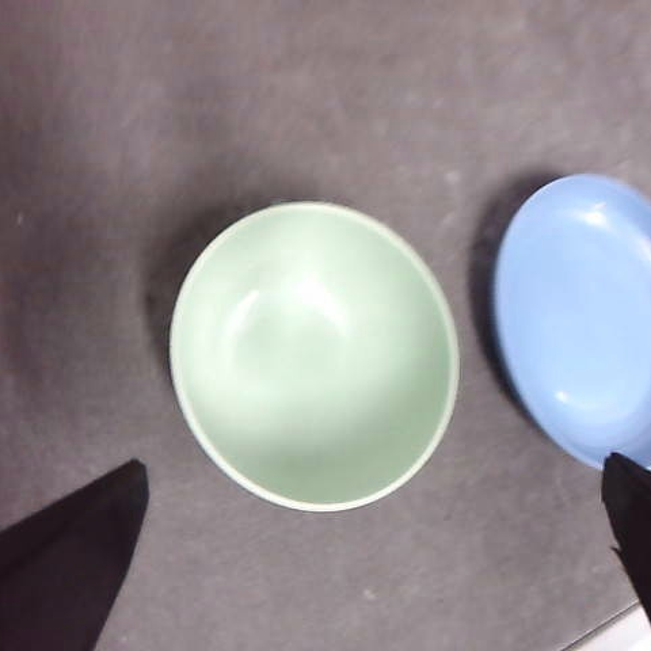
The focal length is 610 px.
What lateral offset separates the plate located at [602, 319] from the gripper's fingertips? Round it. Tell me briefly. About 16 centimetres to the right, I think.
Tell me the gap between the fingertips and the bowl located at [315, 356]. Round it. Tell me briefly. 20 centimetres from the fingertips.
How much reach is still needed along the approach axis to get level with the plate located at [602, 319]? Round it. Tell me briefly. 30 centimetres in the pointing direction.
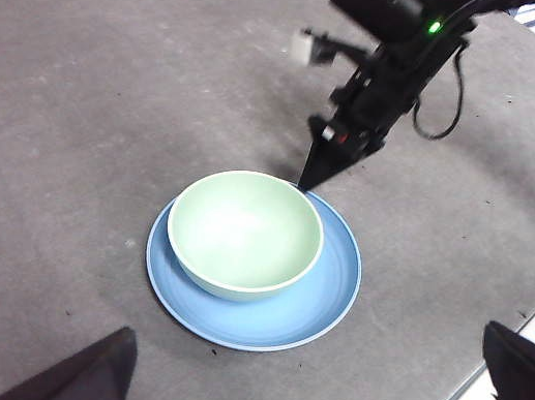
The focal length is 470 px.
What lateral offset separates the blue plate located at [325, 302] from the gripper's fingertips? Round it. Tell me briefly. About 1 centimetre to the right, I think.
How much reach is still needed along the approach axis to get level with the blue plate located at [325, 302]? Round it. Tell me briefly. 29 centimetres in the pointing direction.
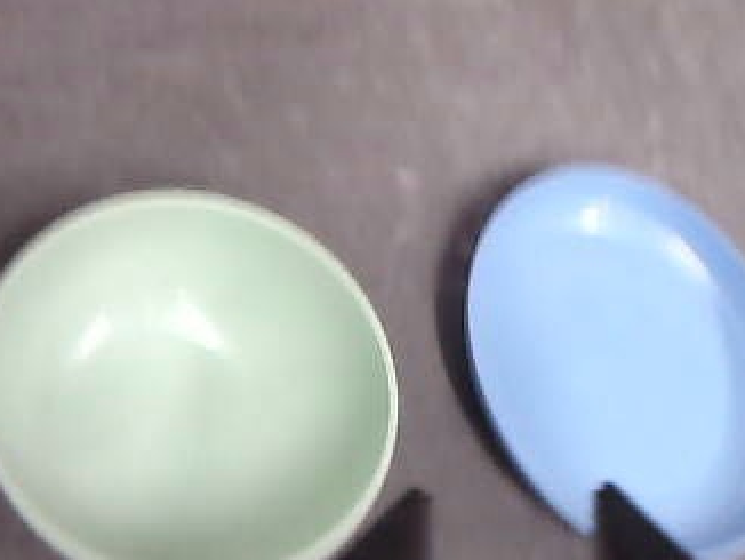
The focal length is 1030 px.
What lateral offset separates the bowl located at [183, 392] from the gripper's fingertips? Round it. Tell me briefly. About 12 centimetres to the left, I think.
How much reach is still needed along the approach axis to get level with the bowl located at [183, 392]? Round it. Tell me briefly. 23 centimetres in the pointing direction.
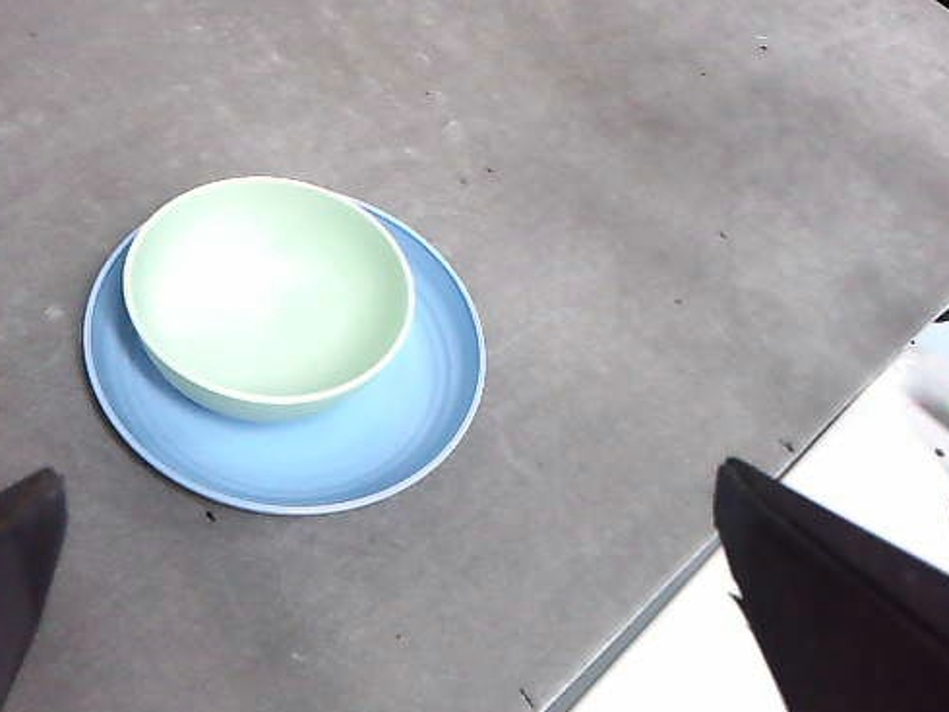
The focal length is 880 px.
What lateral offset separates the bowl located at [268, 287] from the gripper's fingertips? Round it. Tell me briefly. About 7 centimetres to the left, I think.
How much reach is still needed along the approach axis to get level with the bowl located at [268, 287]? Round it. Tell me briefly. 35 centimetres in the pointing direction.
